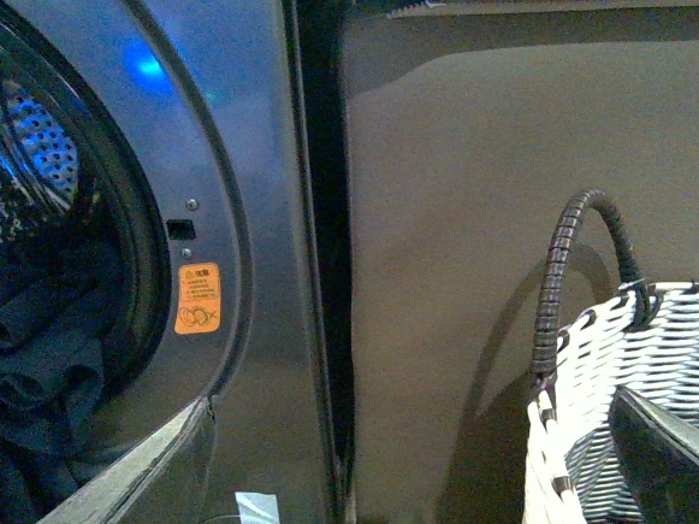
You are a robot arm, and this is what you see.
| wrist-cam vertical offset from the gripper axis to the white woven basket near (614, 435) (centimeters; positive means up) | -0.5 |
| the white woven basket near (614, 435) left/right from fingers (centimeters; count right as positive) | 4.5 |
